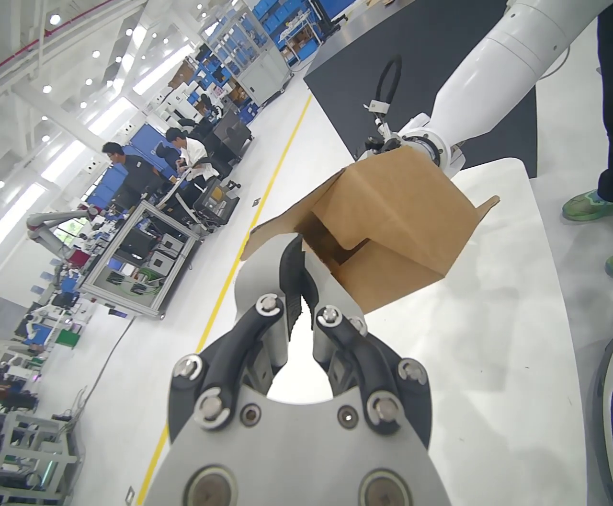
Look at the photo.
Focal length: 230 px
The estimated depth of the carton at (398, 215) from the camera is 123 mm.
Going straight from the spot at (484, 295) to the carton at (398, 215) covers 345 mm.
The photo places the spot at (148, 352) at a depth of 2569 mm.
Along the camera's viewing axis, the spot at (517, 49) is 222 mm out.
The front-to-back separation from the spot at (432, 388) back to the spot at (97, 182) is 4512 mm.
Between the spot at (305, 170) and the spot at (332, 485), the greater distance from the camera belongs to the spot at (305, 170).
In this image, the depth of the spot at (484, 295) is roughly 353 mm.
